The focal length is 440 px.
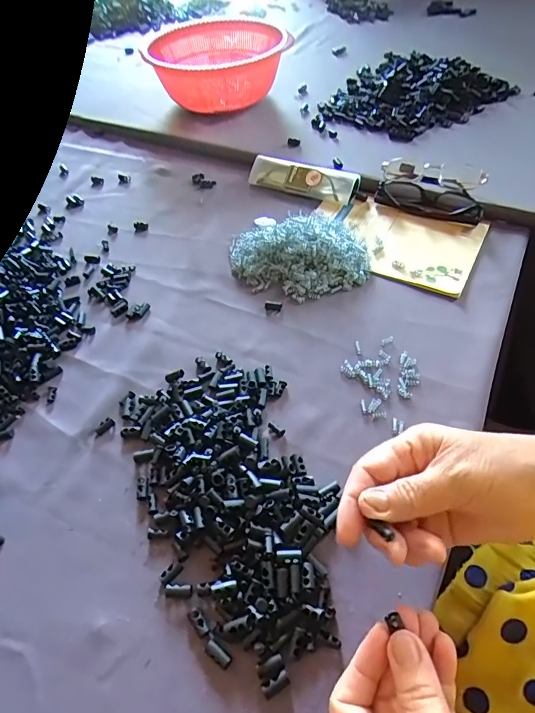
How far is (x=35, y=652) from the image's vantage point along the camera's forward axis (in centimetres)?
30.8

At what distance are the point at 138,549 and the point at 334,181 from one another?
500mm

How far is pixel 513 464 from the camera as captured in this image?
25.4 centimetres

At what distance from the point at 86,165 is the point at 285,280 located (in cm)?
44.8

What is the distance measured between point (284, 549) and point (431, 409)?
0.599 ft

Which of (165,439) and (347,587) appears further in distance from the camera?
(165,439)

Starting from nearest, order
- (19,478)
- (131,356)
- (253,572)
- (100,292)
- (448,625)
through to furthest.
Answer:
(253,572)
(448,625)
(19,478)
(131,356)
(100,292)

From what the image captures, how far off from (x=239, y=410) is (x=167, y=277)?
218 mm

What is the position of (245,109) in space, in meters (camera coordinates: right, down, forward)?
(-0.038, -0.424, 0.761)

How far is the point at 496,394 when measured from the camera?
0.823 metres

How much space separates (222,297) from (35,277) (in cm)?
22.8

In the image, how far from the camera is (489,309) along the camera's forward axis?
0.463m

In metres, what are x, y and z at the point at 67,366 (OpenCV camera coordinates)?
(-0.209, 0.011, 0.464)

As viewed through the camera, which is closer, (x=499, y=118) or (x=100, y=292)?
(x=100, y=292)

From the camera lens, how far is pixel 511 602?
0.336m

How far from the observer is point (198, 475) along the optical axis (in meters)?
0.355

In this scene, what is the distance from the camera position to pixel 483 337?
447mm

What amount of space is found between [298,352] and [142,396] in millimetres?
159

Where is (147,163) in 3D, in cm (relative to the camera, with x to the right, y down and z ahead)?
(-19.4, -31.2, 71.7)

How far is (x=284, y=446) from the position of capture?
38.6cm

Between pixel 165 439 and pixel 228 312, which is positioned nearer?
pixel 165 439

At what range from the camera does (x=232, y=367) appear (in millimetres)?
441

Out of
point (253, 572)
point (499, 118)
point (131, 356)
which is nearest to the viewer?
point (253, 572)
